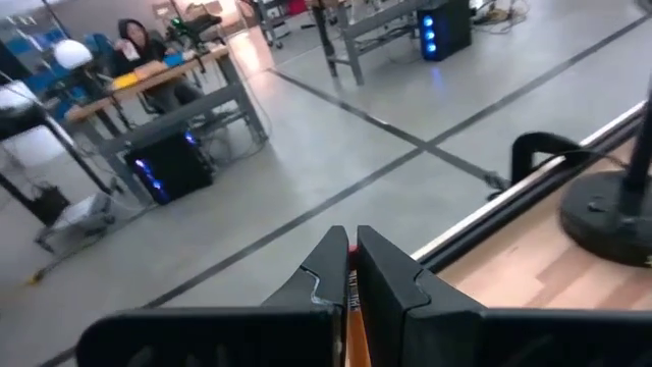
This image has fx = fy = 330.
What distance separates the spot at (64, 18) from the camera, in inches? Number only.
133.4
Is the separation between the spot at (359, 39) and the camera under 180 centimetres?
nope
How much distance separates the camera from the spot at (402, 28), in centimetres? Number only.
334.8
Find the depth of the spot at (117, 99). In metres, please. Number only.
2.403
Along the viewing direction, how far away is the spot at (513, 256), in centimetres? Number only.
38.5
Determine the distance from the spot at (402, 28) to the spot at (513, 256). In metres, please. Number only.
3.459
